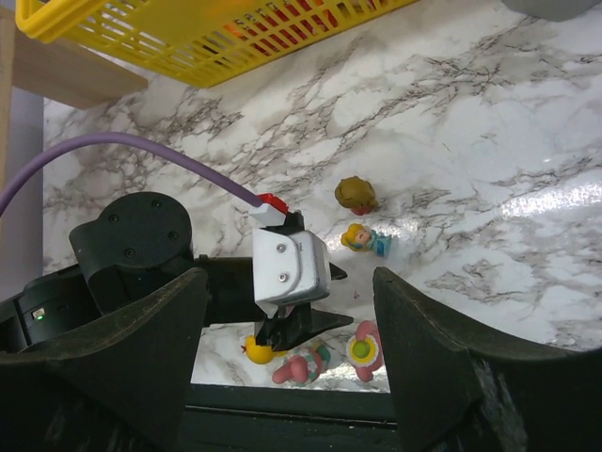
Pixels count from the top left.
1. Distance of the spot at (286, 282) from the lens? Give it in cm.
22.9 centimetres
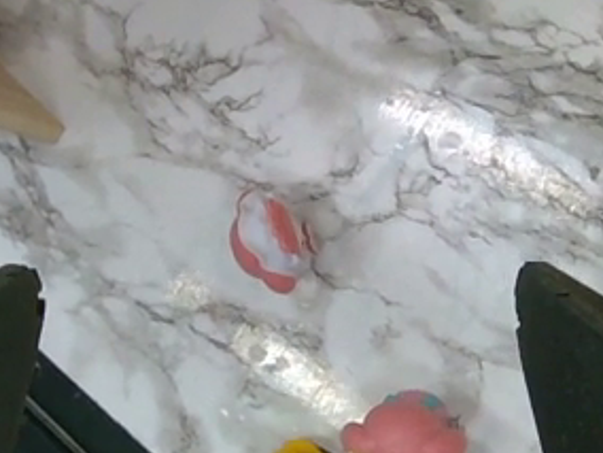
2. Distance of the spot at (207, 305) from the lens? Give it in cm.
50.8 centimetres
